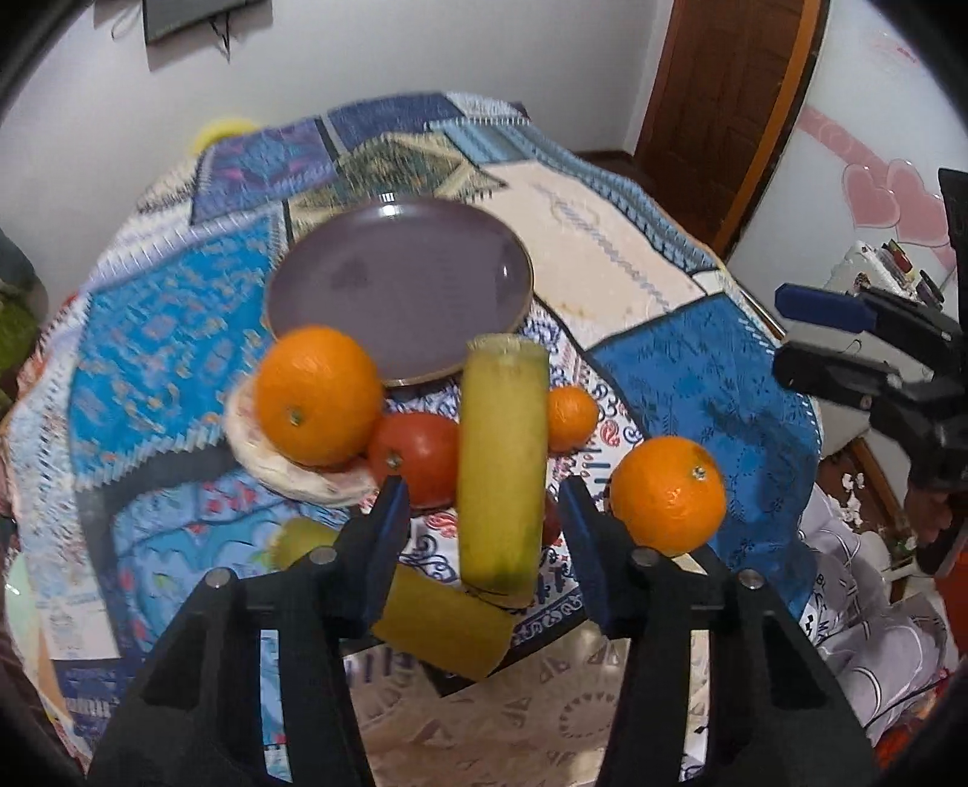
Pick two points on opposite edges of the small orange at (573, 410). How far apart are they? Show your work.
Physical span ≈ 3.5 cm
Opposite edges: (573, 385), (573, 451)
Apparent span = 451 - 385 = 66 px
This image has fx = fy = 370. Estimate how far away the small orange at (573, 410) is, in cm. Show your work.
Distance from the camera = focal length * physical span / apparent span = 370 * 3.5 / 66 = 19.6 cm
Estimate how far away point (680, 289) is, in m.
0.301
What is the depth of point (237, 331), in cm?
22.5
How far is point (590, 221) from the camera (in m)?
0.339
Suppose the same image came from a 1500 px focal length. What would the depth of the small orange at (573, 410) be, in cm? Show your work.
Distance from the camera = focal length * physical span / apparent span = 1500 * 3.5 / 66 = 79.5 cm
